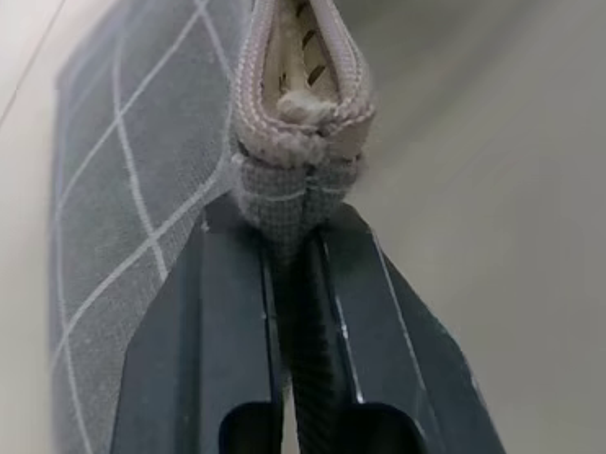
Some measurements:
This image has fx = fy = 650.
pixel <131, 237> depth value:
15 cm
distance to pixel <185, 160> minus distance to pixel <353, 129>:
8 cm
lens-to-pixel <160, 43> distance:
17 cm
pixel <365, 72> depth value:
8 cm
